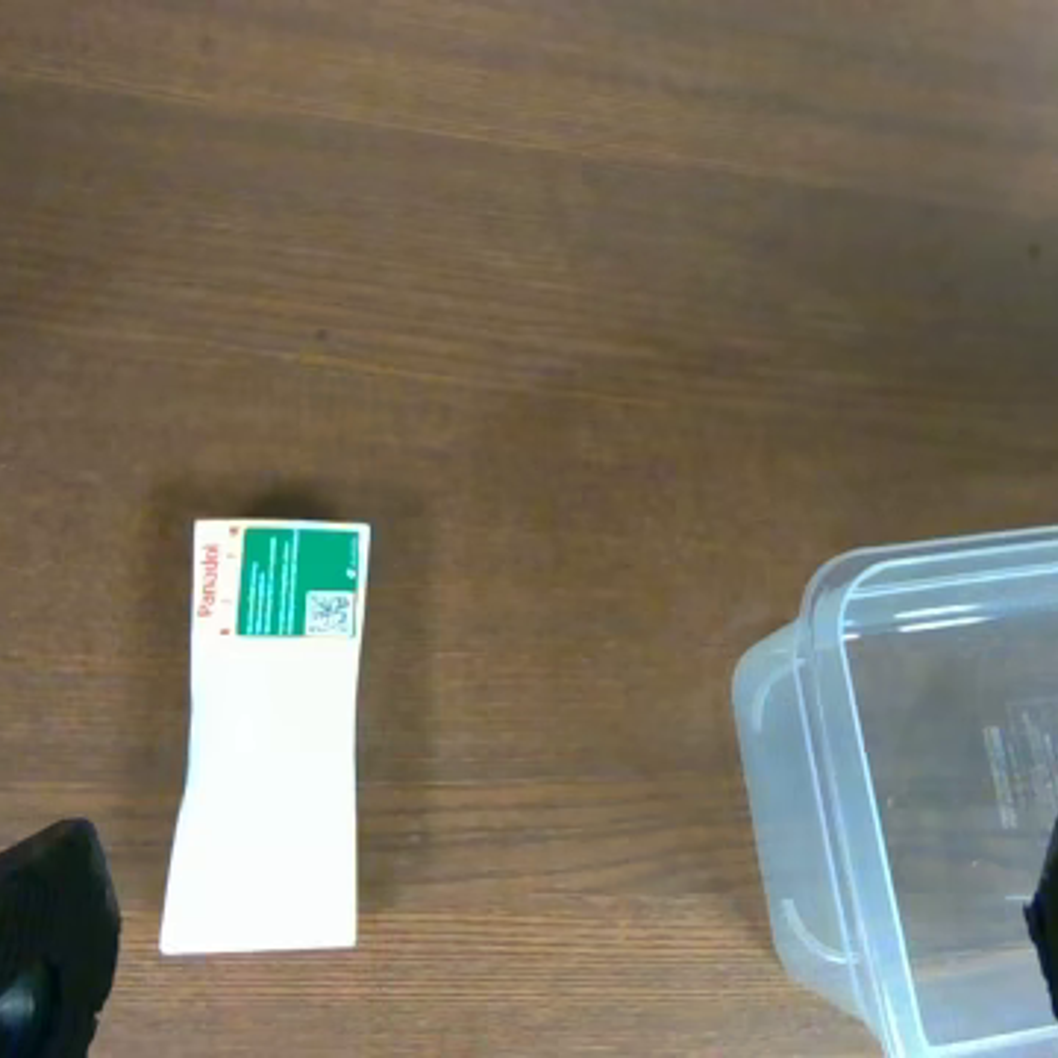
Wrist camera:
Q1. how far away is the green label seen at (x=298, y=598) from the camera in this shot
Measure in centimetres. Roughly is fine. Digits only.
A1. 28

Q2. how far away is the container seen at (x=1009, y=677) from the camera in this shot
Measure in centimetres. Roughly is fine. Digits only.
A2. 35

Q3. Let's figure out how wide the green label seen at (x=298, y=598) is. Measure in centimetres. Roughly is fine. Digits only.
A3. 3

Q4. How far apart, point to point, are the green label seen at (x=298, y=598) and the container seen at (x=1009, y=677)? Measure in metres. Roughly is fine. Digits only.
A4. 0.25

